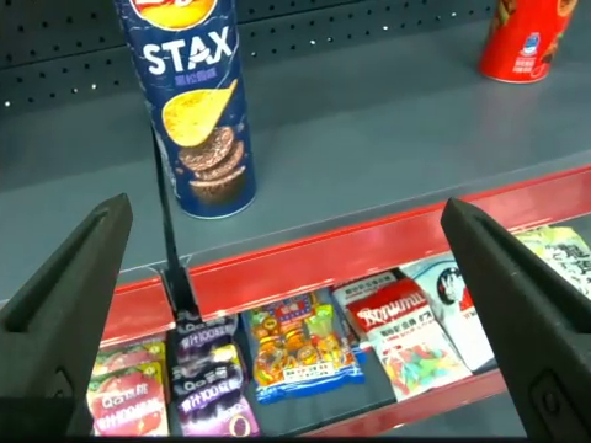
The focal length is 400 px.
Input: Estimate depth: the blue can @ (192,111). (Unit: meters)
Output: 0.238 meters
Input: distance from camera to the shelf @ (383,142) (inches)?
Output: 14.5 inches
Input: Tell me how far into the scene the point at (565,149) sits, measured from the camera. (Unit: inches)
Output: 13.7 inches
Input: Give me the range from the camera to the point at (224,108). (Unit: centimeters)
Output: 24.7 centimeters
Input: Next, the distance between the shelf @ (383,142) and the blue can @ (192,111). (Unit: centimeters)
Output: 19.0 centimeters
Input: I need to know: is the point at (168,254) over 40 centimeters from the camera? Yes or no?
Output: no
